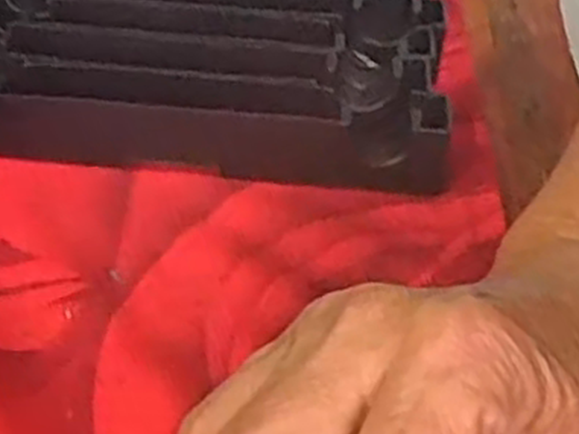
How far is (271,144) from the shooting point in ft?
1.12

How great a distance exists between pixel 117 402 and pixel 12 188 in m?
0.10

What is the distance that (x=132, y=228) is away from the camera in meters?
0.33

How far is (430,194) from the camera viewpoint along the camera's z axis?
352mm

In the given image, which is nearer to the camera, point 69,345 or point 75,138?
point 69,345

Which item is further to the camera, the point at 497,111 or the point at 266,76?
the point at 497,111

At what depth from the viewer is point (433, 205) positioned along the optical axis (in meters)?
0.35

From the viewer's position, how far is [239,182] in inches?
13.74

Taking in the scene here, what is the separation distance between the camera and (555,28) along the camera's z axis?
1.500 feet

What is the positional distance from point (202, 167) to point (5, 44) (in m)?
0.09

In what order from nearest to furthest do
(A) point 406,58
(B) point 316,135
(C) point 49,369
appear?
(C) point 49,369 < (B) point 316,135 < (A) point 406,58

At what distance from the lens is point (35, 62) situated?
0.35m

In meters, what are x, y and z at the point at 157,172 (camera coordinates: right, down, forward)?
(-0.048, -0.016, 0.352)

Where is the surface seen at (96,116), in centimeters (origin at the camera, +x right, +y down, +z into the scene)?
(-6.8, -3.6, 34.0)

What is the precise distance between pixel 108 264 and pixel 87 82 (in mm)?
79

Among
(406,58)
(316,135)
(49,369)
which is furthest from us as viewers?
(406,58)

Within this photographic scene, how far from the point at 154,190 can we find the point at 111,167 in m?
0.02

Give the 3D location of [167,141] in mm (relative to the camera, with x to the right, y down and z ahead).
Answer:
(-43, -27, 345)

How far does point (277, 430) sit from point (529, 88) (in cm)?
25.3

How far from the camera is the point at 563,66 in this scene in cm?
43.4

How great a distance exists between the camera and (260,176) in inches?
13.84

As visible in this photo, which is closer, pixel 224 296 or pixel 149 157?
pixel 224 296

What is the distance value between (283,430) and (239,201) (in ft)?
0.48
